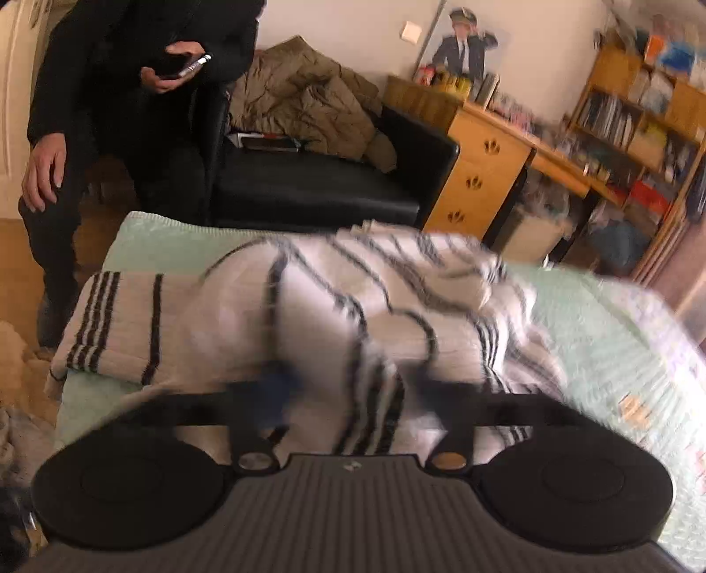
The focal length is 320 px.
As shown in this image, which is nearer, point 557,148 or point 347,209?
point 347,209

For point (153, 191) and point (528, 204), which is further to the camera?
point (528, 204)

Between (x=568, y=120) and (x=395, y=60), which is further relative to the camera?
(x=568, y=120)

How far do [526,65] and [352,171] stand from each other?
139.7cm

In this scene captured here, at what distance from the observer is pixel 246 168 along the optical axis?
75.9 centimetres

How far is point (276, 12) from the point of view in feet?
3.157

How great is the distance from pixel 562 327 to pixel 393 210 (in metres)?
0.602

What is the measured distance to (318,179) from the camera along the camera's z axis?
842 millimetres

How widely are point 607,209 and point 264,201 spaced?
6.450 ft

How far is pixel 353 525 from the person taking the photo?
0.144 feet

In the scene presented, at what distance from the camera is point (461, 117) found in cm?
95.1

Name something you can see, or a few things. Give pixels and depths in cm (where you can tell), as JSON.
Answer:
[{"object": "black armchair", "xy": [331, 176], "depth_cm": 87.9}, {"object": "sweater", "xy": [331, 309]}]

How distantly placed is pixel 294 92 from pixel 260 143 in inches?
9.10

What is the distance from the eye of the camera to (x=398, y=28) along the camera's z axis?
1122 millimetres

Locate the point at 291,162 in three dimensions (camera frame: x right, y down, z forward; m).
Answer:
(-0.169, -0.345, 0.869)

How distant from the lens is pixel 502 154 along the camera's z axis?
3.571 feet

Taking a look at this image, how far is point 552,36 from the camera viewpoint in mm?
1244

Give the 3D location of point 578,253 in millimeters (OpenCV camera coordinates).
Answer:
(1404, -203, 1694)
